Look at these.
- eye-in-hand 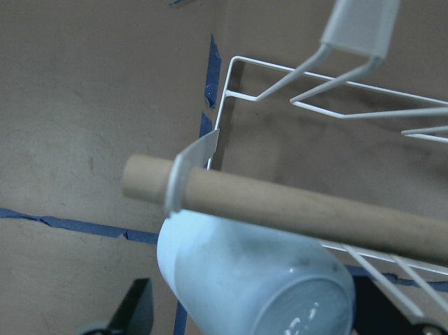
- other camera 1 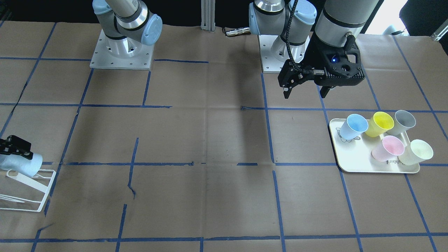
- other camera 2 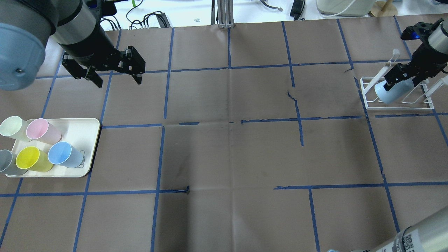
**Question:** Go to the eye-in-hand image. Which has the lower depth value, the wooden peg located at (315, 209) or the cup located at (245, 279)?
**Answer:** I'd say the wooden peg.

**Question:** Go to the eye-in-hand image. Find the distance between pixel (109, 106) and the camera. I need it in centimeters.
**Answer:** The depth is 26.7 cm.

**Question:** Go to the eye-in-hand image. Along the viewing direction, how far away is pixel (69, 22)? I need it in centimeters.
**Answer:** Roughly 25.7 cm from the viewpoint.

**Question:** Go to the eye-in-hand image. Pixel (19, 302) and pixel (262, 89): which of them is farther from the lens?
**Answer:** pixel (19, 302)

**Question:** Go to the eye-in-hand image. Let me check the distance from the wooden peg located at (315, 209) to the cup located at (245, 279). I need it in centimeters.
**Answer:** Best guess: 5.0 cm.

